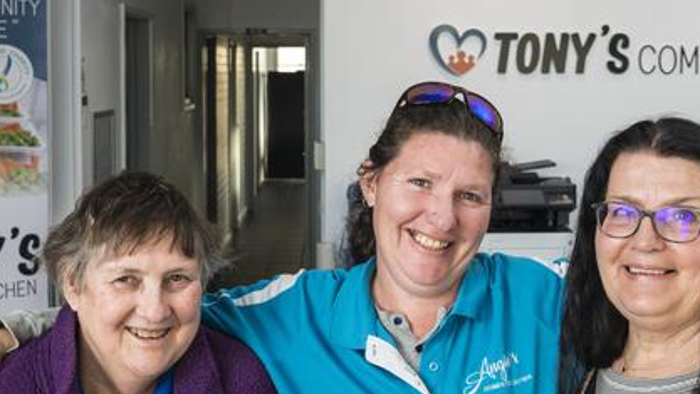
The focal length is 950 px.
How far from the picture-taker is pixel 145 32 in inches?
273

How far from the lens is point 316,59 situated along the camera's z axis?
8944 mm

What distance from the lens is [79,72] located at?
480cm

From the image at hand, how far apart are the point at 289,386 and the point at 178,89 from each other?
6832 mm

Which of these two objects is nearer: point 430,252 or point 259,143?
point 430,252

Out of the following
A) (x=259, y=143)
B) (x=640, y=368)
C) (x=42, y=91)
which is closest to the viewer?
(x=640, y=368)

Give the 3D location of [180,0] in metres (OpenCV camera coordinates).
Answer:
(-1.49, -1.72, 8.34)

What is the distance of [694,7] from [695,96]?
0.47 metres

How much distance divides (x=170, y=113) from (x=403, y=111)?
6.14 meters

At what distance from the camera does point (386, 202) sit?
180cm

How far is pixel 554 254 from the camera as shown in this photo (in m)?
4.42

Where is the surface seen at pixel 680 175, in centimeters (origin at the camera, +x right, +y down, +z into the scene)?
(53, -3, 150)

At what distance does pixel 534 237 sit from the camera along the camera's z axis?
14.4 feet

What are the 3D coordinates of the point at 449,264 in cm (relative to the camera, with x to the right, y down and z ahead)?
(18, 12, 175)

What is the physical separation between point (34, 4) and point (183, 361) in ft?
9.74

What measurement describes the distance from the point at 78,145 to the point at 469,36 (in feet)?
6.81

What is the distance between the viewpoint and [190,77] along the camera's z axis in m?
9.04

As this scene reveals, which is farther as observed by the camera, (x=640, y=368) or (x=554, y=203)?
(x=554, y=203)

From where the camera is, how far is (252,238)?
10634 mm

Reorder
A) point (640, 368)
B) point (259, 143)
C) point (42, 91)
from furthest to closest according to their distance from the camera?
point (259, 143) → point (42, 91) → point (640, 368)

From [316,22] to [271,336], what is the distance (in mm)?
7693

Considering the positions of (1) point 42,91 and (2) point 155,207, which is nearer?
(2) point 155,207

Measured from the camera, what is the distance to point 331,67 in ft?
15.8
